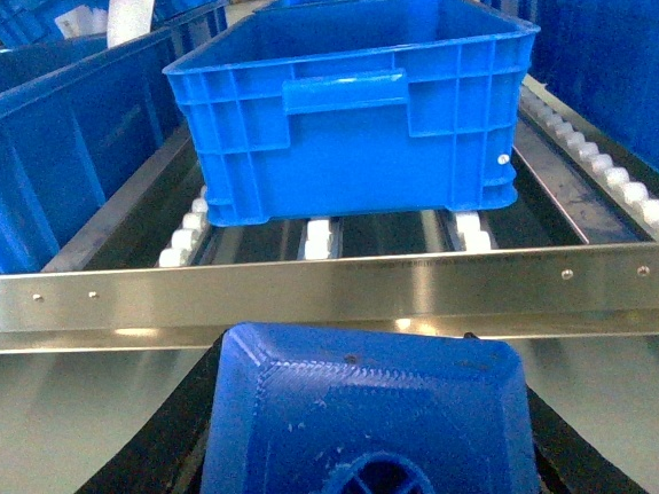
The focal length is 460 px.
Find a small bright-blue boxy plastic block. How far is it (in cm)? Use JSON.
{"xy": [366, 414], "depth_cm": 6.2}
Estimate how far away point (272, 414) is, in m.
0.061
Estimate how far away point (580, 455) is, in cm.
6.5
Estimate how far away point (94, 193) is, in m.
0.531
